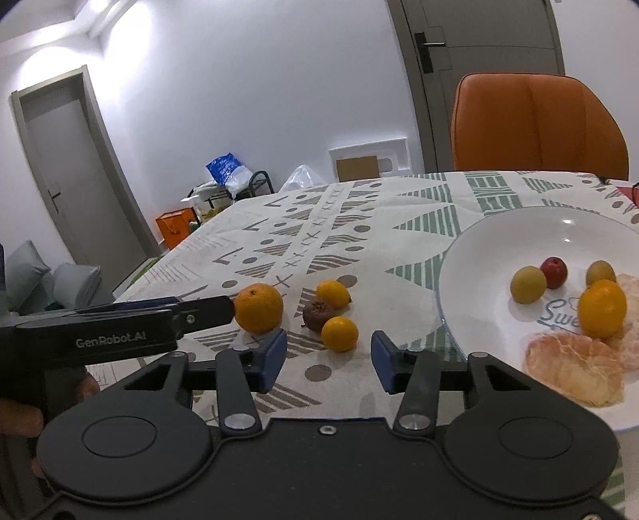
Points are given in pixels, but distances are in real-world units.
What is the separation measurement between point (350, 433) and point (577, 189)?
0.424m

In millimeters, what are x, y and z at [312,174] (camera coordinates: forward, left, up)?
(1672, 90, 518)

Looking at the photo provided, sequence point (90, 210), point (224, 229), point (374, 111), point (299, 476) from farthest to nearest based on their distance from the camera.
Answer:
1. point (90, 210)
2. point (374, 111)
3. point (224, 229)
4. point (299, 476)

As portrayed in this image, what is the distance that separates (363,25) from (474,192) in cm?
144.2

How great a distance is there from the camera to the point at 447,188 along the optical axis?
1.195ft

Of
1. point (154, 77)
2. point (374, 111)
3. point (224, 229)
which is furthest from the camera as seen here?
point (154, 77)

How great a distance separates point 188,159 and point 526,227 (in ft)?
7.715

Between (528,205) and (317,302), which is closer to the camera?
(317,302)

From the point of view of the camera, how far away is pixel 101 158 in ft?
6.537

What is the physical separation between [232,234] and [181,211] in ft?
6.926

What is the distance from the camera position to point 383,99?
1.418 metres

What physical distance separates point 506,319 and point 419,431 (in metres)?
0.160

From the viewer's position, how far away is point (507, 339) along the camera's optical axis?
0.162m

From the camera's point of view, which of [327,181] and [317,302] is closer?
[317,302]

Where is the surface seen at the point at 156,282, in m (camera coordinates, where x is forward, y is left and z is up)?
(0.373, 0.244, -0.026)

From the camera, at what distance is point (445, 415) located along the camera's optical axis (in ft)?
0.435

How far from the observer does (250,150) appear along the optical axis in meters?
1.855

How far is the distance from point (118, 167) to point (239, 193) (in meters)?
1.381

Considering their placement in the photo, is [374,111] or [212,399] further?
[374,111]

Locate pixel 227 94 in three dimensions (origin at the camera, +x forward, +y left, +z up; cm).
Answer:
(164.7, 66.3, 111.0)

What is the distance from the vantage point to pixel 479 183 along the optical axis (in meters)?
0.365

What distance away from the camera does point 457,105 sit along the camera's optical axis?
534 millimetres

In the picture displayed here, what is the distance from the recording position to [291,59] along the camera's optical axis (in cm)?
141.5
